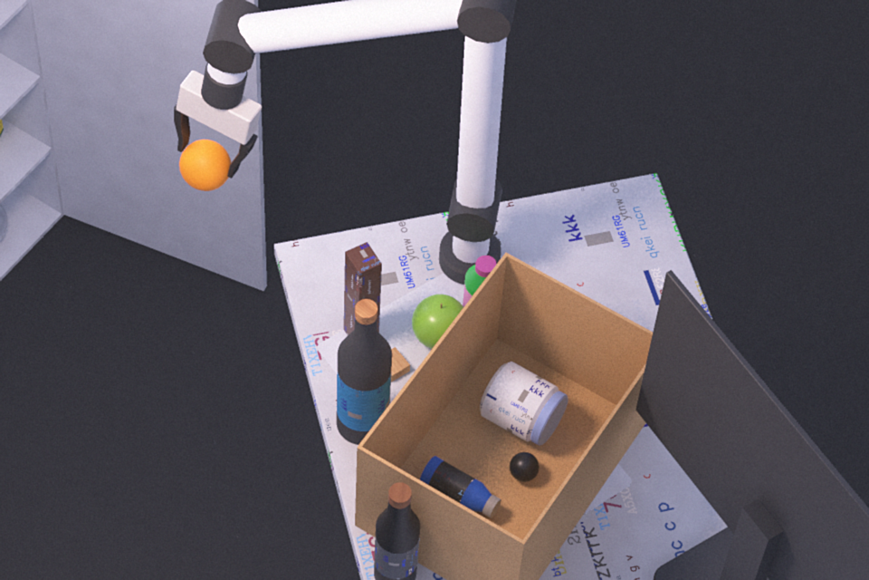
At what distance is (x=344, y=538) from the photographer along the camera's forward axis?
14.127 feet

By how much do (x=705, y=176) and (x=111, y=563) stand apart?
1.47 metres

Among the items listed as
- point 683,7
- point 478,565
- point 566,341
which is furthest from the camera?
point 683,7

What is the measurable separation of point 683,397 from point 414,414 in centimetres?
40.1

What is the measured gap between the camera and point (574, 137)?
4846 millimetres

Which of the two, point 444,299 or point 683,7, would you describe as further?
point 683,7

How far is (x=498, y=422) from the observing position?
334.0cm

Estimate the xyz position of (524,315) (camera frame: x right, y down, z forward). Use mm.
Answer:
(130, 37, 3375)

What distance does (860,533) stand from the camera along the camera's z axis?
281.2cm

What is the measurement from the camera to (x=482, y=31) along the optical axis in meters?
3.04

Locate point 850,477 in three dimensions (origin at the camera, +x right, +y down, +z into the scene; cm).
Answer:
(78.8, 35.4, 442.4)

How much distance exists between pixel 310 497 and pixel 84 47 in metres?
0.93

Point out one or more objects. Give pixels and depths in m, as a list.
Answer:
- ball (524, 467): 3.301 m

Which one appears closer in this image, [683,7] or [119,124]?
[119,124]

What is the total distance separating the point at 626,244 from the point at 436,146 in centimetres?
129.6

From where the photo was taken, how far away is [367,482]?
3.16m

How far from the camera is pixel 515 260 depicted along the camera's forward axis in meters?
3.28

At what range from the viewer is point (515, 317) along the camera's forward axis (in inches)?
133.57
